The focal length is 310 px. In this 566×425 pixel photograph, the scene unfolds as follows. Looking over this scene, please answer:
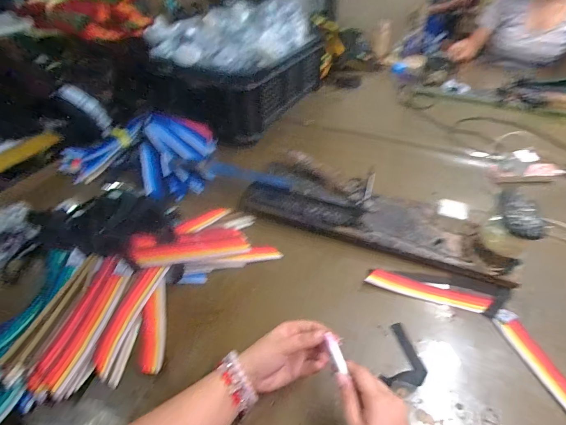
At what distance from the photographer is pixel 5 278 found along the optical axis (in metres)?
0.57

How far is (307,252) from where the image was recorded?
57.8 centimetres

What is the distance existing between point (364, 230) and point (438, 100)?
2.632 ft

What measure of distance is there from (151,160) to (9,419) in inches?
19.87

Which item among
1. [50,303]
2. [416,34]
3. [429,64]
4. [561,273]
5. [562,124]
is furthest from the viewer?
[416,34]

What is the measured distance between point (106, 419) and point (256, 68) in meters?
0.78

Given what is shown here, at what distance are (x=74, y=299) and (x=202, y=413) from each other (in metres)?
0.28

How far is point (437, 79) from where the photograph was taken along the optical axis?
43.86 inches

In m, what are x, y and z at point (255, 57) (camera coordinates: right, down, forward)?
(-0.072, -0.401, 0.791)

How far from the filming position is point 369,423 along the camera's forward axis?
11.52 inches

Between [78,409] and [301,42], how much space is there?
1074mm

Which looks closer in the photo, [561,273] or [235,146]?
[561,273]

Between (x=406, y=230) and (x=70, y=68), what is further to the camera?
(x=70, y=68)

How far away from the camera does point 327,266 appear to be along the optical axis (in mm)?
553

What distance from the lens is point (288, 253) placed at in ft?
1.91

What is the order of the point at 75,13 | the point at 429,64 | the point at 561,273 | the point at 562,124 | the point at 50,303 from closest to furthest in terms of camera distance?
the point at 50,303, the point at 561,273, the point at 75,13, the point at 562,124, the point at 429,64

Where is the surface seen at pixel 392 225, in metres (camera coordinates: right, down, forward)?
(0.211, 0.024, 0.588)

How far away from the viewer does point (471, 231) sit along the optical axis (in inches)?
22.30

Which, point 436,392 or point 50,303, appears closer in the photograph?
point 436,392

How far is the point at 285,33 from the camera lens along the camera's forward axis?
982mm

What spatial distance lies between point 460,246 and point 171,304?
511 mm

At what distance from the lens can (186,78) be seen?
0.76 metres

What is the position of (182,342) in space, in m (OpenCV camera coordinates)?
(-0.152, 0.197, 0.462)
